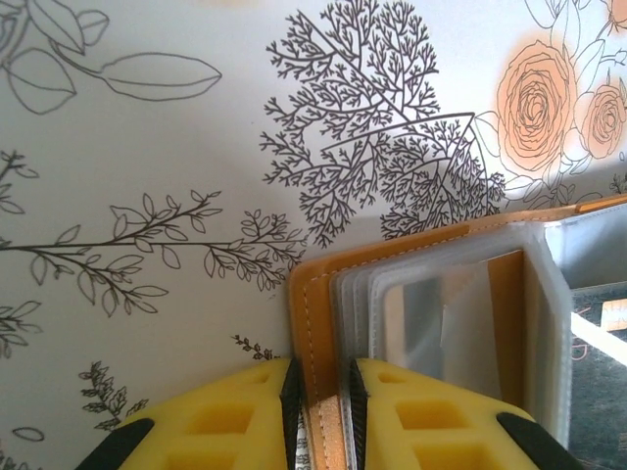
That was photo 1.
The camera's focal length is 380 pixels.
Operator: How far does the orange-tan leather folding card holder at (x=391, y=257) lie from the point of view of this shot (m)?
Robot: 0.099 m
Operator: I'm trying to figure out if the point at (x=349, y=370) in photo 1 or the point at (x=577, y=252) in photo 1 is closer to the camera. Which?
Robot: the point at (x=349, y=370) in photo 1
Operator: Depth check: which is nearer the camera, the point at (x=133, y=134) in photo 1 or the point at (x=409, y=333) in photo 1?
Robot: the point at (x=133, y=134) in photo 1
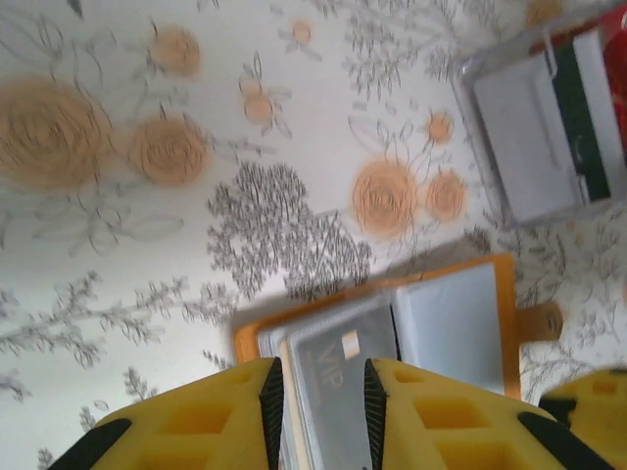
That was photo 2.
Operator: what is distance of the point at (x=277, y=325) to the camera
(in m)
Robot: 0.165 m
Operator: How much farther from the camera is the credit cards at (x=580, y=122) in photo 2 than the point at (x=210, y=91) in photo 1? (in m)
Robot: 0.125 m
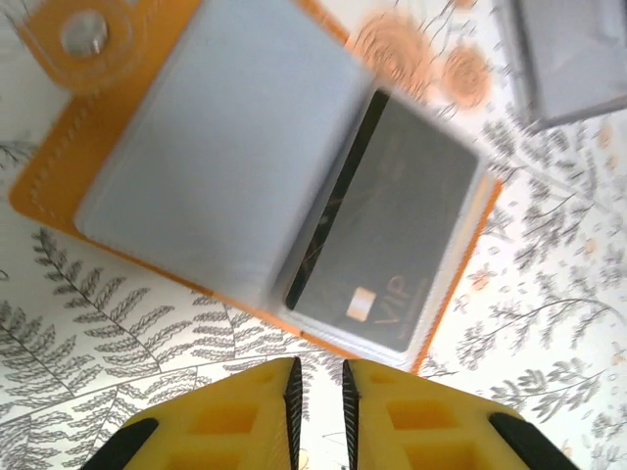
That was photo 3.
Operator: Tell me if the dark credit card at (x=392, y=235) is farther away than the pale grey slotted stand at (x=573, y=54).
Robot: no
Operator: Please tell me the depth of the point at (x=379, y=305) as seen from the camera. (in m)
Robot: 0.141 m
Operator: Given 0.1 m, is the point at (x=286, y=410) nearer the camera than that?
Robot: yes
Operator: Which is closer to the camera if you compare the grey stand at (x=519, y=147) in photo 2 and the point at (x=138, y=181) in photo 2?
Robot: the point at (x=138, y=181) in photo 2
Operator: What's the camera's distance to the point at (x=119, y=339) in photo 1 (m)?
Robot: 0.074 m
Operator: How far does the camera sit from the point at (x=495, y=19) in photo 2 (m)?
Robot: 0.229 m
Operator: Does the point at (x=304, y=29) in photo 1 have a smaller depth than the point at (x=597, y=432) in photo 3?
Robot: yes
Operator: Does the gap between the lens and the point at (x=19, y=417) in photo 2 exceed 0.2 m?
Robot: no
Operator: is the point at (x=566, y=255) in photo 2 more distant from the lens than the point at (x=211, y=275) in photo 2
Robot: yes
